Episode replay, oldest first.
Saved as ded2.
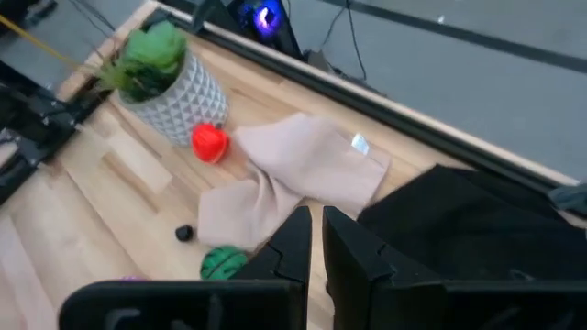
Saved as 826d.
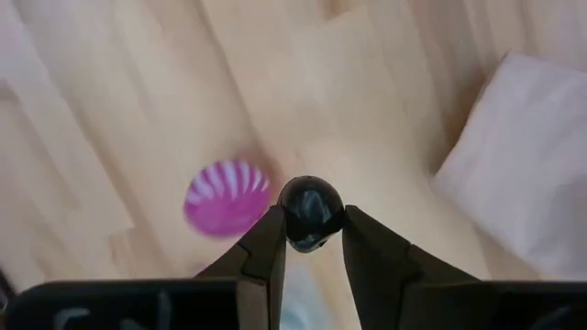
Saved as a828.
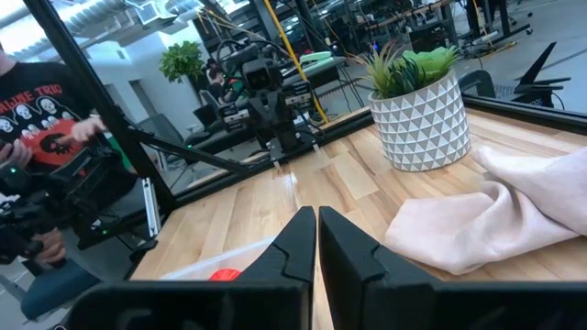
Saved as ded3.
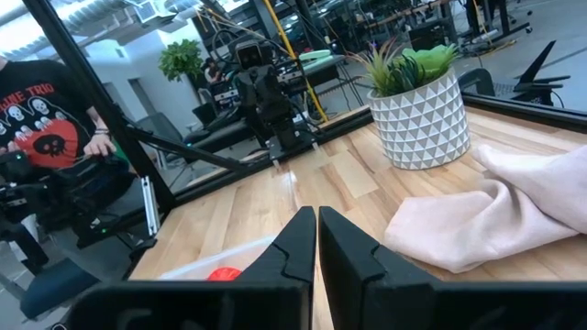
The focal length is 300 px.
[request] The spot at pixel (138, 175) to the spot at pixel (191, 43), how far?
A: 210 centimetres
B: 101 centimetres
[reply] B
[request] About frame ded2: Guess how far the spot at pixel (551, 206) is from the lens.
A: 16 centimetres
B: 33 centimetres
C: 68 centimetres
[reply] B
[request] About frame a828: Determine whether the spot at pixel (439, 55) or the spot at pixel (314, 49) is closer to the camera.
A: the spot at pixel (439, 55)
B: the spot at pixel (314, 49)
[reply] A
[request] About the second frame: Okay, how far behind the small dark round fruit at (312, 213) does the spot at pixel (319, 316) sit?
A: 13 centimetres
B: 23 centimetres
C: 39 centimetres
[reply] A
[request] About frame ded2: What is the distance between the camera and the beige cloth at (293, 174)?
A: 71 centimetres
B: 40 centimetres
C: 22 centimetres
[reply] B
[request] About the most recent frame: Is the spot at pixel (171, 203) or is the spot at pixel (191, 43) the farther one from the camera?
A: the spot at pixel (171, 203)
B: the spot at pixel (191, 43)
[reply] B
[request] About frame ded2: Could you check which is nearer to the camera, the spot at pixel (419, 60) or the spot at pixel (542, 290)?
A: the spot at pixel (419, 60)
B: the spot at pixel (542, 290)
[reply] B
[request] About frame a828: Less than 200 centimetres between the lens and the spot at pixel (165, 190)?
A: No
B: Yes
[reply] B
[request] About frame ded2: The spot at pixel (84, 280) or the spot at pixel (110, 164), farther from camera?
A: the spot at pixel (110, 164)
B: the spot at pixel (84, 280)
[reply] A
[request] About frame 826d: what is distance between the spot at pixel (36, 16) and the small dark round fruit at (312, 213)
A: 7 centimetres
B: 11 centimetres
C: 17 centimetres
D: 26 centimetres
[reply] D
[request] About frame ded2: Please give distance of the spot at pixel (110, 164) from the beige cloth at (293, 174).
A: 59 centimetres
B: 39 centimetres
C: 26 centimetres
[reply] B
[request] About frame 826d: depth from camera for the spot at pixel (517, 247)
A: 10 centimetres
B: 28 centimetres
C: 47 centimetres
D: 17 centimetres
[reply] D
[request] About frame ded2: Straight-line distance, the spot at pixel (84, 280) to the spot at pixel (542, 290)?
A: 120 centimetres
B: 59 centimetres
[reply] B
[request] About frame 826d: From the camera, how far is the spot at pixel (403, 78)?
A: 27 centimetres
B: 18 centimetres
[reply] B
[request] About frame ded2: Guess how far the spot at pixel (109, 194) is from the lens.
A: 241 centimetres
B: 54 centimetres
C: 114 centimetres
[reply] B
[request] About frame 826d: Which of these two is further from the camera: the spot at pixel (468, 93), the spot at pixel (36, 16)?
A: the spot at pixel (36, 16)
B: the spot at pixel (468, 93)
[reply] A
